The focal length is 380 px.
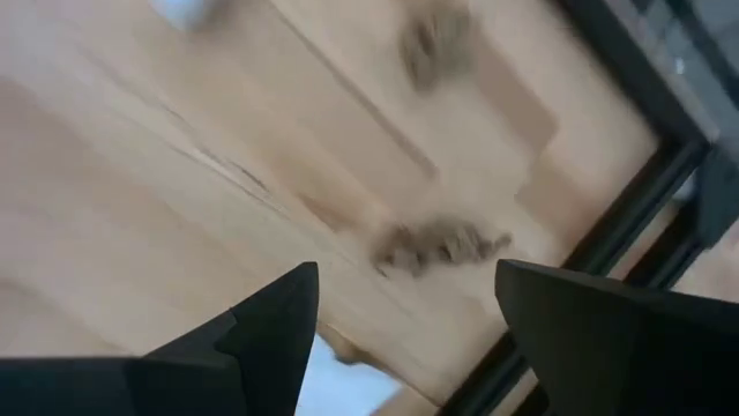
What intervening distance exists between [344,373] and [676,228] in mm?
284

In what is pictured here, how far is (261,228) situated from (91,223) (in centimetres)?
9.9

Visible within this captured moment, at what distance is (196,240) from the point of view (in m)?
0.235

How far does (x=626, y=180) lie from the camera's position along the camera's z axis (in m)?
0.297

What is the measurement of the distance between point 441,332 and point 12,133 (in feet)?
0.970

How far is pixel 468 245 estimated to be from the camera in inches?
10.40

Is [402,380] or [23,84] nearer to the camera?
[23,84]

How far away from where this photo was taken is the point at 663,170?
28.6 centimetres

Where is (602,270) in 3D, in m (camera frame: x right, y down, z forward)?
(0.175, 0.045, 0.281)

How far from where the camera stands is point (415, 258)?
264 mm

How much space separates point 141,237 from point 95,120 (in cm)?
7.3

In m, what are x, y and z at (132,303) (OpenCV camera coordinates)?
(-0.149, 0.058, 0.232)

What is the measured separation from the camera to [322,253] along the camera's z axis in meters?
0.253

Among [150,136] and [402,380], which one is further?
[402,380]

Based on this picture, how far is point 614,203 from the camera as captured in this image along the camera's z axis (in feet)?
0.969

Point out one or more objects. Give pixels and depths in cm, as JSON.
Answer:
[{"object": "blurred wad", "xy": [439, 245], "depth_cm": 26.4}]

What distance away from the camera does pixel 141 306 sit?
233 mm

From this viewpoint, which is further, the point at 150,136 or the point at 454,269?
the point at 454,269
